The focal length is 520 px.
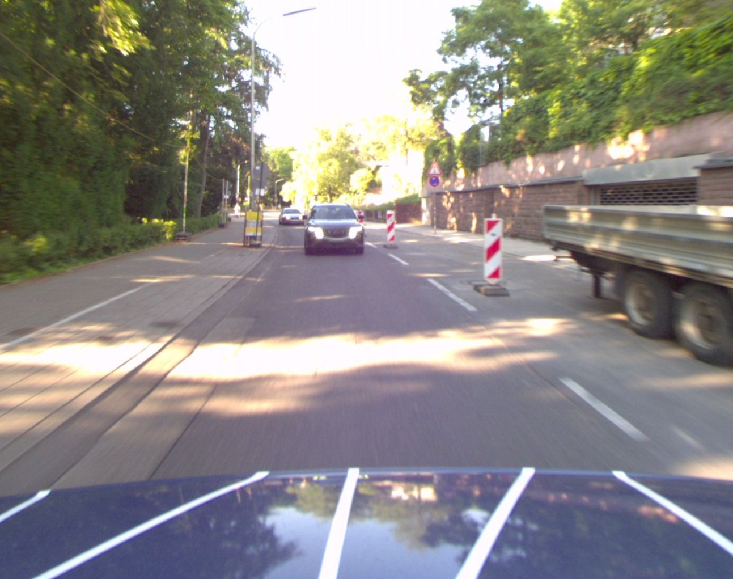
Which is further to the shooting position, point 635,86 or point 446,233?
point 446,233

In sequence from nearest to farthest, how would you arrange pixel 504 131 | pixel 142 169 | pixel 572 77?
pixel 142 169
pixel 572 77
pixel 504 131

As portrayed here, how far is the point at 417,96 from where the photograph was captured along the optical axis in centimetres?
3377

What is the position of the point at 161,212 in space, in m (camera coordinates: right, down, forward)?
(-8.21, -3.15, 20.17)

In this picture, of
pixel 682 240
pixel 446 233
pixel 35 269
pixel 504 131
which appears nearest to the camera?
pixel 682 240

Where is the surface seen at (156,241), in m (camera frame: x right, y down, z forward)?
(-6.95, -1.64, 16.83)

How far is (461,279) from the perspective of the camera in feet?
36.5

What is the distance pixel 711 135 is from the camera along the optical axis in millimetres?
11730

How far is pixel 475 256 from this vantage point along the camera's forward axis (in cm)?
1612

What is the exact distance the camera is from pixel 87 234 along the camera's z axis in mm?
12126

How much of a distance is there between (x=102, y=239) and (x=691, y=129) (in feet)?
47.1

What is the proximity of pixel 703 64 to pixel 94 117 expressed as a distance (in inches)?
572

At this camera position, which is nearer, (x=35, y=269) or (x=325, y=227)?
(x=35, y=269)

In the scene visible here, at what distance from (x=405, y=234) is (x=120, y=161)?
16.5 meters

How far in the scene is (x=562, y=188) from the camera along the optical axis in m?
17.8

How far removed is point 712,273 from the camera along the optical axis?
4726 mm

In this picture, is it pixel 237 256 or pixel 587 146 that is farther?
pixel 587 146

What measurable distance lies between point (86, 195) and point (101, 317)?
6372 mm

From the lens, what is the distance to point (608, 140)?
1572 centimetres

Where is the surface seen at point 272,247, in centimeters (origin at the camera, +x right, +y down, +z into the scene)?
(-352, -165, 1918)

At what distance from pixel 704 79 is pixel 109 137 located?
50.4ft

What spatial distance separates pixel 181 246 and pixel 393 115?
5466cm

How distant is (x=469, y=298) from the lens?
356 inches
